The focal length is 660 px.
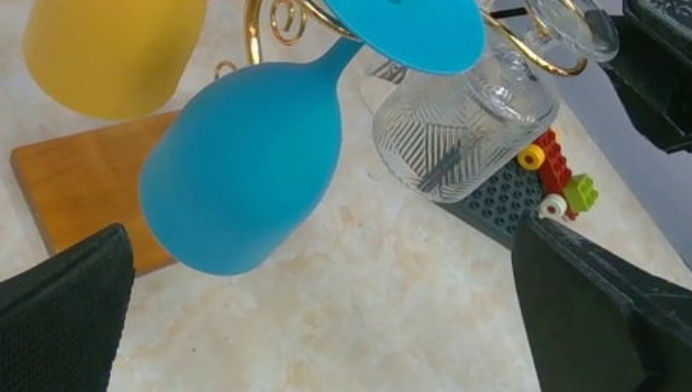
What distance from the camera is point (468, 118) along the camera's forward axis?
30.1cm

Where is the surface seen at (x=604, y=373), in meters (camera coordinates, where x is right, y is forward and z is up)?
(0.040, 0.104, -0.027)

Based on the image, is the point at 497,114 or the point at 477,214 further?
the point at 477,214

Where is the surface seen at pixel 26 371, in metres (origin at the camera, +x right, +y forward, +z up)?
(-0.047, 0.095, -0.025)

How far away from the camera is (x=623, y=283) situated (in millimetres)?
105

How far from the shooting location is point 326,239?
59.0 centimetres

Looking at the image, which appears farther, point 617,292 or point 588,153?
point 588,153

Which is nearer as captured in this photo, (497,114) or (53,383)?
(53,383)

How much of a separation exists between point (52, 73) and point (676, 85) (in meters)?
0.304

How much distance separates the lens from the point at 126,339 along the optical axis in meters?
0.467

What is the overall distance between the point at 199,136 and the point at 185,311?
0.829ft

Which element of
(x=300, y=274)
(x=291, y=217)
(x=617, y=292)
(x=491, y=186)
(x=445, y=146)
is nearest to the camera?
(x=617, y=292)

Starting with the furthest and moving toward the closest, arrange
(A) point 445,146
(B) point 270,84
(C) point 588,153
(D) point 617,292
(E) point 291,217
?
(C) point 588,153 > (A) point 445,146 > (E) point 291,217 > (B) point 270,84 > (D) point 617,292

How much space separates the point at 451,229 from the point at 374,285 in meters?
0.123

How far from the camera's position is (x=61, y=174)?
1.563 feet

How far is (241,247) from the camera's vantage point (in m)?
0.300

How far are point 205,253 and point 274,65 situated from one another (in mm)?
94

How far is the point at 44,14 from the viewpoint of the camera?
292mm

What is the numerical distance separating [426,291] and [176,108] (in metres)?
0.283

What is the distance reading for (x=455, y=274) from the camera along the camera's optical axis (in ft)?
2.118

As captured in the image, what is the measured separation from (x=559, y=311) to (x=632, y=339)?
29 mm

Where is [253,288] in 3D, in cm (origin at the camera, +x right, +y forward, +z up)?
(-7.5, 53.4, -7.4)

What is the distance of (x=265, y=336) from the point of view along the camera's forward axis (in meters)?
0.519
